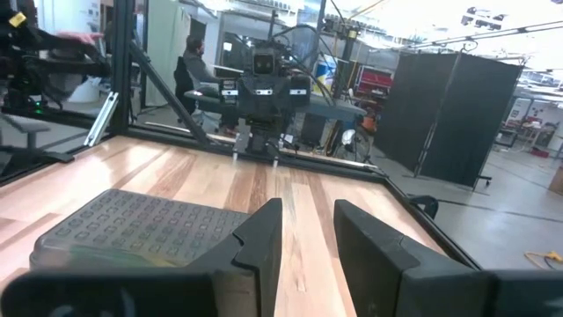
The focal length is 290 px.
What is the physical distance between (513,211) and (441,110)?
148.1cm

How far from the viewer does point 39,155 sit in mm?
529

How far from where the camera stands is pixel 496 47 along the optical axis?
14.126 ft

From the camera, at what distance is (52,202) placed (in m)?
0.409

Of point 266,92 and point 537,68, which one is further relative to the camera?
point 537,68

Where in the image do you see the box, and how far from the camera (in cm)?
(132,231), 28.8 cm

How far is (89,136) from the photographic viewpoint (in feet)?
2.079

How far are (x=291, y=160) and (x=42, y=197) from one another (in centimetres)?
52.5

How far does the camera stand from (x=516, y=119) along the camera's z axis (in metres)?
4.706

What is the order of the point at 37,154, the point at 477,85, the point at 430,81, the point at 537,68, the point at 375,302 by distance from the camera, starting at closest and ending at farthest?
the point at 375,302 < the point at 37,154 < the point at 477,85 < the point at 430,81 < the point at 537,68

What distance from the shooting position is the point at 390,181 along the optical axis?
0.785 metres

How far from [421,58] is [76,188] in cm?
455.2

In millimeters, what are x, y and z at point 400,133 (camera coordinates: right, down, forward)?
(1790, -413, 4345)

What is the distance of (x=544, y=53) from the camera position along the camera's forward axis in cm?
421.1

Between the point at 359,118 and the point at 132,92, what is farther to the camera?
the point at 359,118

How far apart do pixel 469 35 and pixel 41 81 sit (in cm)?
523.0

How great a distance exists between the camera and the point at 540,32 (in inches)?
163.57

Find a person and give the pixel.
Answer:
(194, 61)

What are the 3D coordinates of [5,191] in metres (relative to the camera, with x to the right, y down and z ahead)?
(-0.402, 0.045, 0.411)
